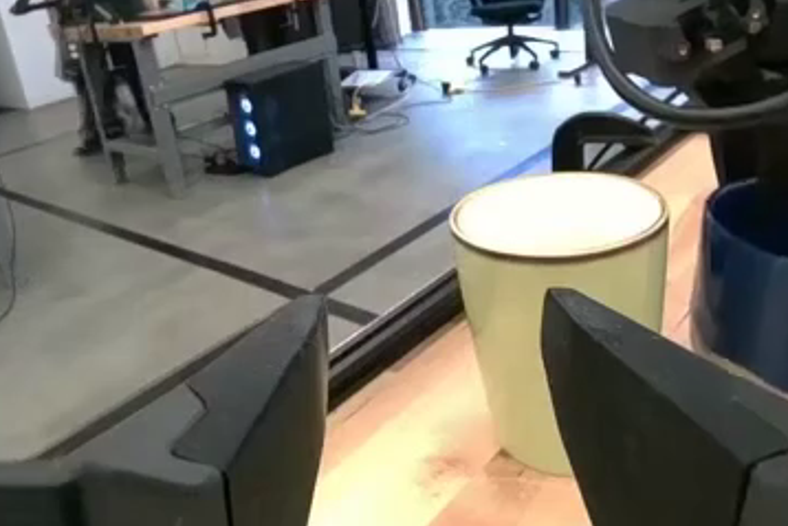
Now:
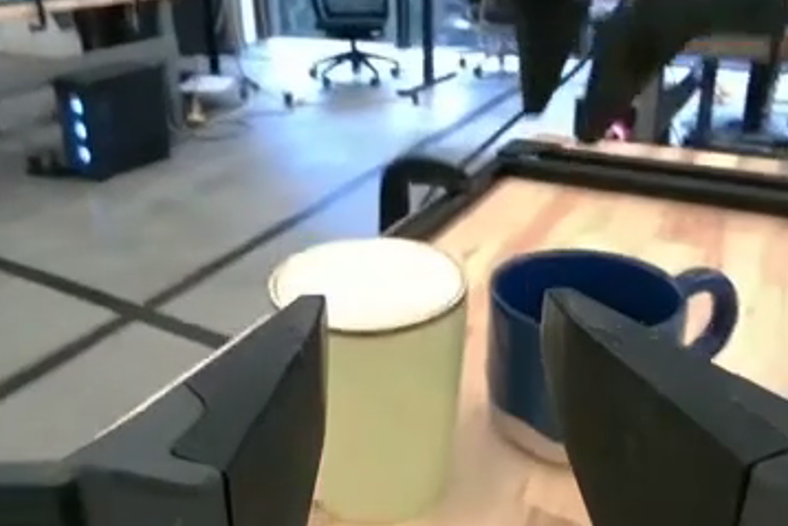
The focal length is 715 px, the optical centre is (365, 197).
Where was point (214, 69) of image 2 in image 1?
[372, 64]
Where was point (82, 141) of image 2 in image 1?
[252, 139]
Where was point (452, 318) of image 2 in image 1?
[651, 245]
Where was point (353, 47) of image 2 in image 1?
[510, 31]
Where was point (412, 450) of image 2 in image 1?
hidden
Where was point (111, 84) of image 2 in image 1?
[276, 83]
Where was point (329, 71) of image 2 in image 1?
[486, 58]
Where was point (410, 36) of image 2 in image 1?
[569, 16]
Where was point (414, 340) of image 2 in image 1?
[607, 266]
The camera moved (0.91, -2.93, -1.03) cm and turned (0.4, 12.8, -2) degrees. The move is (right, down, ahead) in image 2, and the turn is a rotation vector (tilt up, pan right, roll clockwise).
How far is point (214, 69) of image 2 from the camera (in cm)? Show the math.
Same point in image 1: (372, 64)
Lens distortion: small
Corrected for the turn = (372, 64) rotated by (-0.4, -12.8, 2) degrees = (215, 64)
Disparity in y = 64 − 69 = -5 px, too small to triangulate
Depth ≈ 481.8 cm
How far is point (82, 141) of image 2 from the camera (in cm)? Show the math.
Same point in image 1: (252, 139)
Lens distortion: small
Corrected for the turn = (252, 139) rotated by (-0.4, -12.8, 2) degrees = (82, 133)
Disparity in y = 133 − 141 = -8 px, too small to triangulate
Depth ≈ 321.9 cm
